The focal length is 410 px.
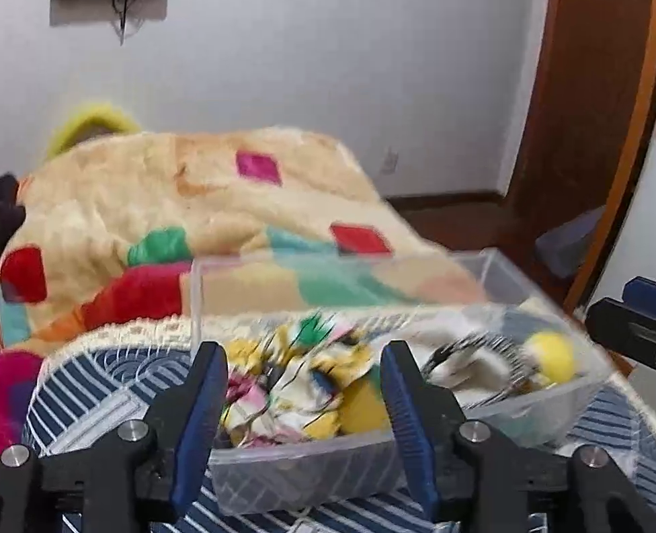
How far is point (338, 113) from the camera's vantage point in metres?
1.632

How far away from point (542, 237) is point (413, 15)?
1142mm

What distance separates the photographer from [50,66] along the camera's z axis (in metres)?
1.032

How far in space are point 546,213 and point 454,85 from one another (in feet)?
2.756

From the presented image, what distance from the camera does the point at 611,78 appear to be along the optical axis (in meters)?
1.454

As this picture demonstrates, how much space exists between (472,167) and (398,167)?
1.711 ft

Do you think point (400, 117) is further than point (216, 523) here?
Yes

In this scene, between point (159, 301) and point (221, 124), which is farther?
point (221, 124)

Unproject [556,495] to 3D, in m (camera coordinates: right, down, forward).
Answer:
(0.047, 0.047, 0.066)

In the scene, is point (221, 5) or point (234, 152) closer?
point (234, 152)

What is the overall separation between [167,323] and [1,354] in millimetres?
253

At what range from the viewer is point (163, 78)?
1.250m

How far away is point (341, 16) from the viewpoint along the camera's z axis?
4.572ft

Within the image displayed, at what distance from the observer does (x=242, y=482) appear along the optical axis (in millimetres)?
169

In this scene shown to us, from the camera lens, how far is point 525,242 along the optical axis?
6.369 feet

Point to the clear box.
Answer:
(306, 476)

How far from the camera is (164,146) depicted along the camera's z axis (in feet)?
2.289

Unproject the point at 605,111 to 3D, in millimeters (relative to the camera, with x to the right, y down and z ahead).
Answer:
(1330, -713, 1538)
